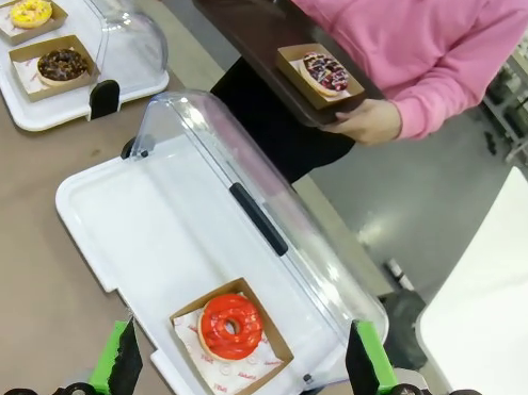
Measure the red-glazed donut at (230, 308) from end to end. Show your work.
Actual size ≈ 9.2 cm
Edge pixels: (230, 294), (230, 360)
Size in pixels = 360 − 294 = 66 px
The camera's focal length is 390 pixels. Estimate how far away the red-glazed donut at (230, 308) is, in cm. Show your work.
Distance = focal length × actual size / size in pixels = 390 × 9.2 / 66 = 54.4 cm
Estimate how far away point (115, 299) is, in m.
0.508
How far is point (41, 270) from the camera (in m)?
0.484
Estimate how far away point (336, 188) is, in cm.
217.9
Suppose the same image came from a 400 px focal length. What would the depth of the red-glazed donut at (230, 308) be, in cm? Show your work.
Distance = focal length × actual size / size in pixels = 400 × 9.2 / 66 = 55.8 cm
